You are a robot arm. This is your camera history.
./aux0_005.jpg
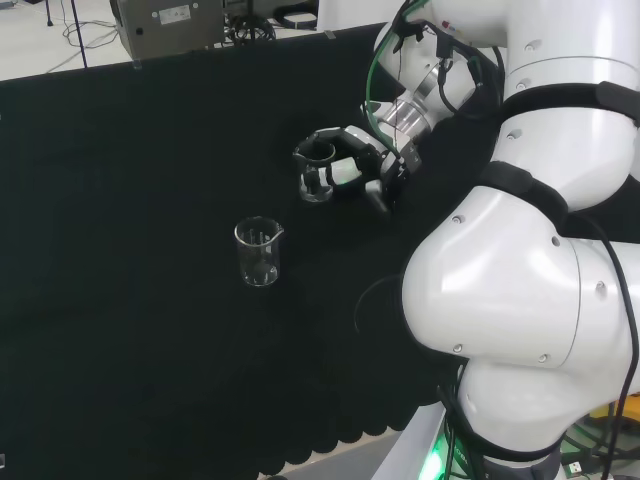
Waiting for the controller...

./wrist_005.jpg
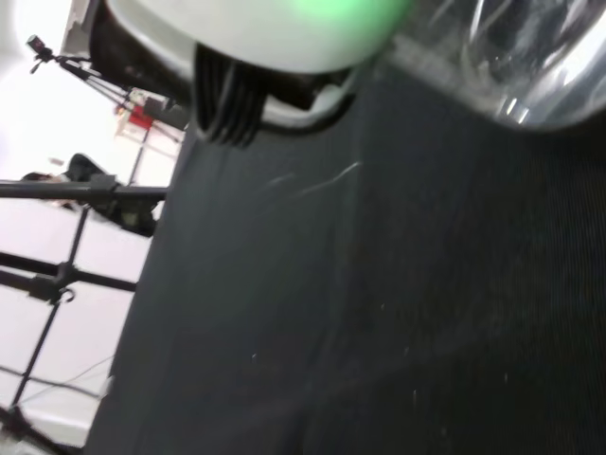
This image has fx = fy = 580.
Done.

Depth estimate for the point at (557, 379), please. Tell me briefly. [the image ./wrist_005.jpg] It's roughly 11.3 cm from the lens.
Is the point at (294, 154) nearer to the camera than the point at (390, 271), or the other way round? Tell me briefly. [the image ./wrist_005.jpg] The point at (390, 271) is closer.
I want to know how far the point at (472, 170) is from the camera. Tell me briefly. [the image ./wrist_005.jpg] Roughly 16.4 cm.
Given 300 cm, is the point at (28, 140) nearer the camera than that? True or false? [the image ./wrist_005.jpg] False.
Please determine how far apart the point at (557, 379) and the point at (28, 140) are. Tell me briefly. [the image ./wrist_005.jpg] The distance is about 539.5 cm.
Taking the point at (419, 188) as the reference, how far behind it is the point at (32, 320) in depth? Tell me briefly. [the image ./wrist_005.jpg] Close to 187.9 cm.
